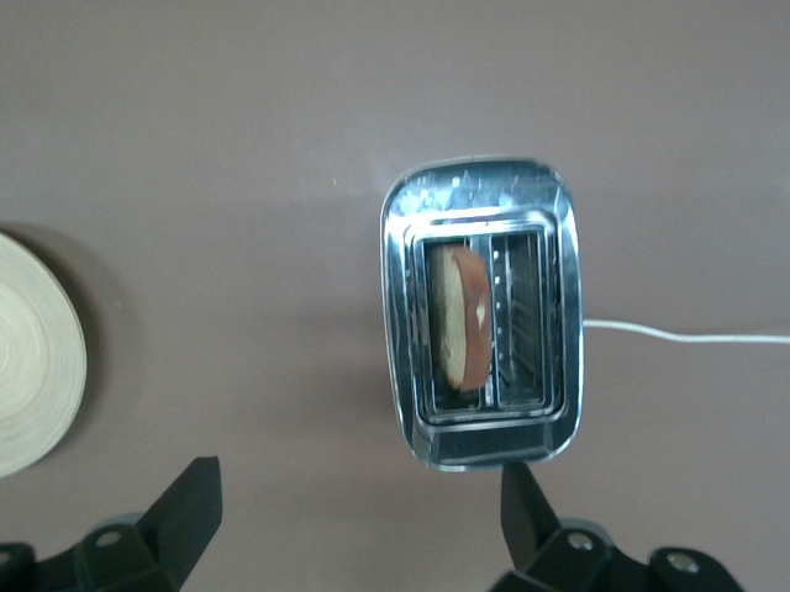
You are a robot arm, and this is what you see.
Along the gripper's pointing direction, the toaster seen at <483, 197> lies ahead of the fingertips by 0.211m.
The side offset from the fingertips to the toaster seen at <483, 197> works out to 0.077m right.
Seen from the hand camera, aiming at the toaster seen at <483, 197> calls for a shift up.
